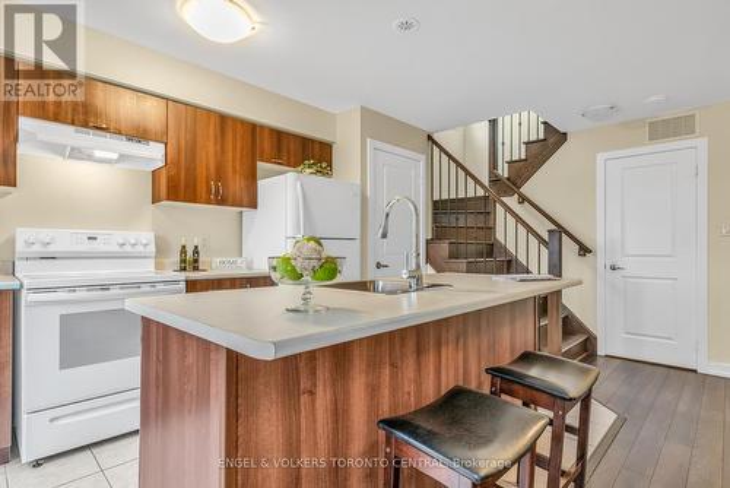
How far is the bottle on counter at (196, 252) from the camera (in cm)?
313.5
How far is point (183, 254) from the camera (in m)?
3.076
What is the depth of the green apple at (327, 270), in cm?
118.3
